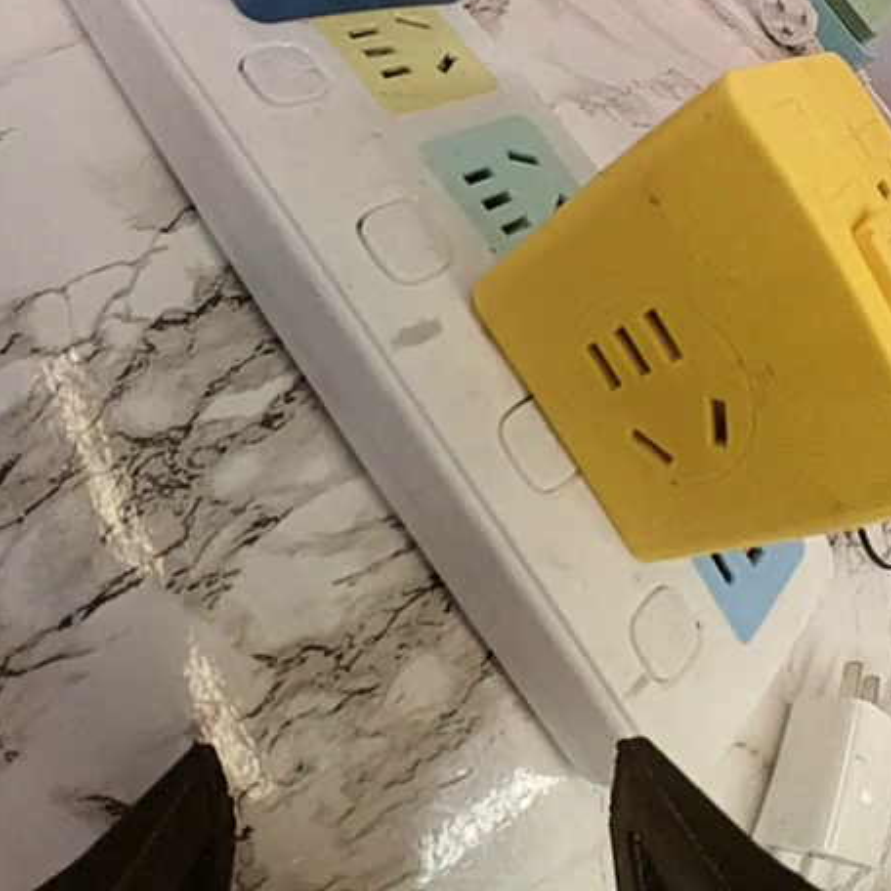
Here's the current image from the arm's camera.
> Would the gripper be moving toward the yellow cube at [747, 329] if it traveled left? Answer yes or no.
no
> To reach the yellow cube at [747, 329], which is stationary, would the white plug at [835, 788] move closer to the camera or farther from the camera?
closer
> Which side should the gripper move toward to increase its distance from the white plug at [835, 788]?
left
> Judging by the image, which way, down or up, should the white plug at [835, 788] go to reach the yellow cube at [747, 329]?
up
